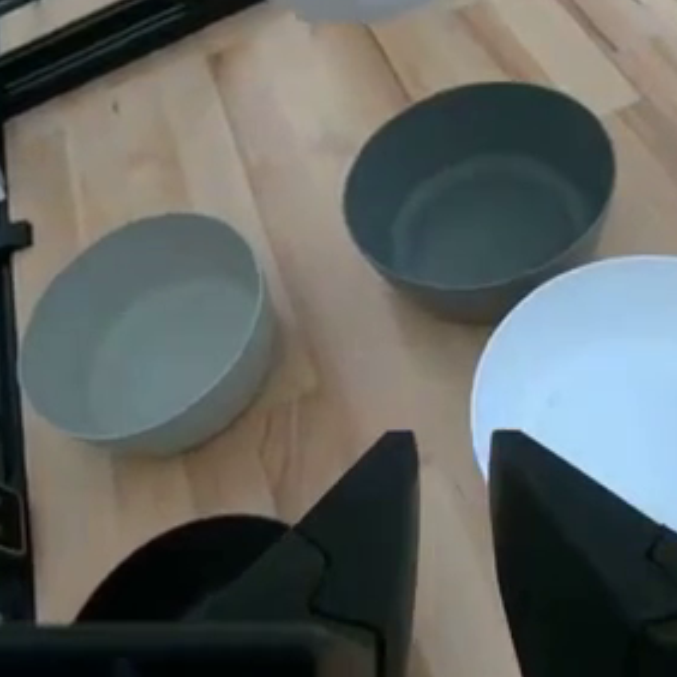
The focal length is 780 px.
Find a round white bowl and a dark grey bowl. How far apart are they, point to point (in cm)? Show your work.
Round white bowl: pixel (666, 373), depth ≈ 39.9 cm
Dark grey bowl: pixel (478, 190), depth ≈ 52.1 cm
Offset in the image plane ≈ 14.1 cm
Depth offset = 52.1 − 39.9 = 12.2 cm
Straight-line distance = √(offset in the image plane² + depth offset²) = √(14.1² + 12.2²) = 18.6 cm
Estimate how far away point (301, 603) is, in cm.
6.0
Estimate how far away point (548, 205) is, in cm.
50.0
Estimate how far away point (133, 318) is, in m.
0.53
